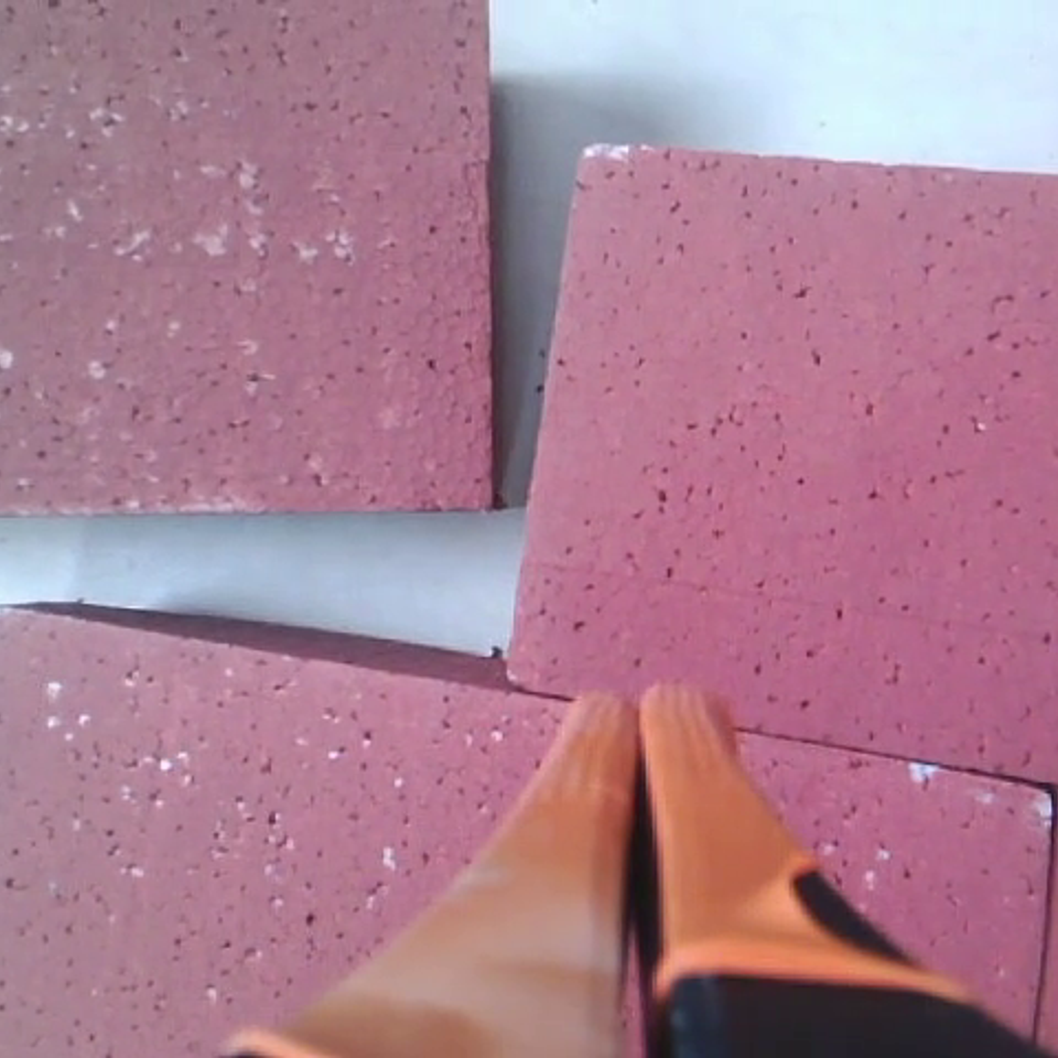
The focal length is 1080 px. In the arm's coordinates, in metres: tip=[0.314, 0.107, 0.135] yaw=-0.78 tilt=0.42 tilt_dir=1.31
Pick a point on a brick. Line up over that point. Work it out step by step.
Brick: at (953, 468)
Where the gripper would land: (745, 646)
Error right in the picture ≈ 0.040 m
Error up in the picture ≈ 0.037 m
Picture right, in the arm's axes = (cos(yaw), sin(yaw)) = (cos(-0.78), sin(-0.78)) = (0.711, -0.703)
Picture up, in the arm's axes = (-sin(yaw), cos(yaw)) = (0.703, 0.711)
Move = error right × picture right + error up × picture up = 0.040 × (0.711, -0.703) + 0.037 × (0.703, 0.711) = (0.054, -0.002) m
New position = tip + move = (0.314, 0.107) + (0.054, -0.002) = (0.368, 0.105) m
Length of the move = √(0.054² + (-0.002)²) = 0.054 m
Already lined up (within 0.02 m)? 0.054 ≥ 0.02, so no
